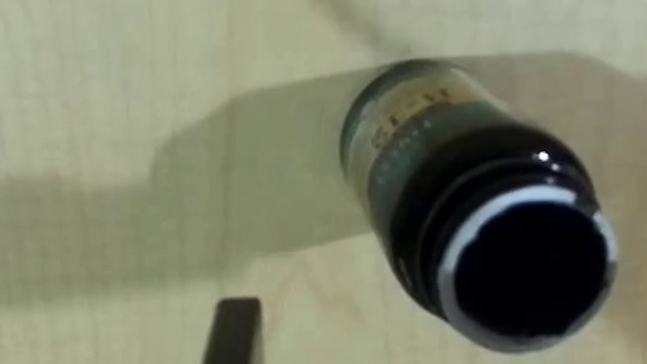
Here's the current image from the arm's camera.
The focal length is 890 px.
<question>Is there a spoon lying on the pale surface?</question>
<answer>No, there isn't.</answer>
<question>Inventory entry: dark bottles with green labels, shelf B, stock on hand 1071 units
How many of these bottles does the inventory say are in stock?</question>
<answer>The inventory lists 1071 units in stock.</answer>
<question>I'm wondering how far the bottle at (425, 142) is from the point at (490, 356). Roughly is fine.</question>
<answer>Around 109 millimeters</answer>
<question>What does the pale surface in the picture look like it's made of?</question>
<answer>It looks like light-coloured wood or a wood-effect laminate.</answer>
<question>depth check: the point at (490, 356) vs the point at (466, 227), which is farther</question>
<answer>The point at (490, 356)</answer>
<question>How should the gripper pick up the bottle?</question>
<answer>Gently, around its sides</answer>
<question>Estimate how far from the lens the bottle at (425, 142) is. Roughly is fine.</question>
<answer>Around 202 millimeters</answer>
